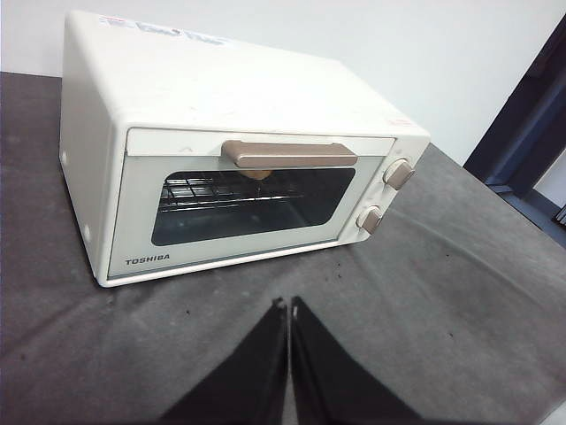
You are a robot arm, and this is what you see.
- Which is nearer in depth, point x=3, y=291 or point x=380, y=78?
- Point x=3, y=291
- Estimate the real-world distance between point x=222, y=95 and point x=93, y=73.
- 10.3 cm
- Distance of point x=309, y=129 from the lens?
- 37.1 cm
